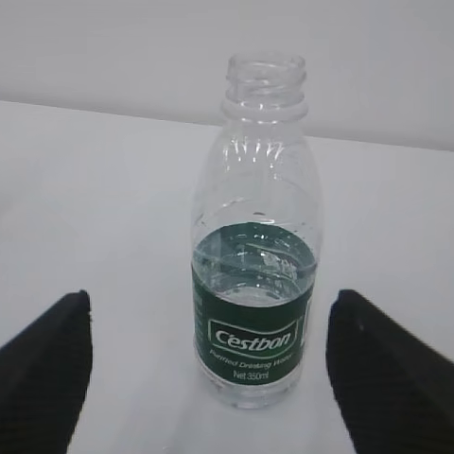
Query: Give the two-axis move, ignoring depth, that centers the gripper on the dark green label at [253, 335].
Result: 0.022 m to the right; 0.064 m down
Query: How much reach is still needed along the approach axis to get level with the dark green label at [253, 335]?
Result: 0.066 m
